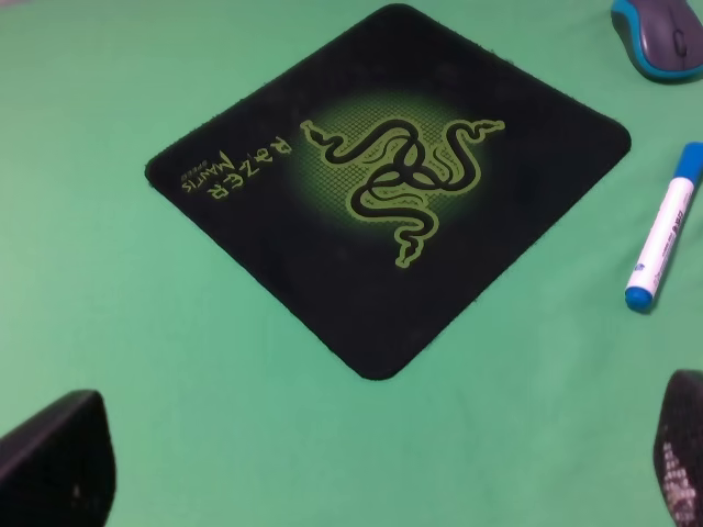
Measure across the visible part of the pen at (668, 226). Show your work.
Physical span ~ 1.8 cm
Endpoints: (654, 221), (681, 231)
Apparent span = sqrt((681 - 654)**2 + (231 - 221)**2) = 29 px
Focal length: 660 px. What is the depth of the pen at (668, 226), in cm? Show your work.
Depth = focal length * physical span / apparent span = 660 * 1.8 / 29 = 41.0 cm
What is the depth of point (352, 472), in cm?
36.0
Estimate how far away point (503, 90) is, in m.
0.520
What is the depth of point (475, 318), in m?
0.409
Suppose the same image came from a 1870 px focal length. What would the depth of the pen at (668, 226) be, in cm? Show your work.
Depth = focal length * physical span / apparent span = 1870 * 1.8 / 29 = 116.1 cm
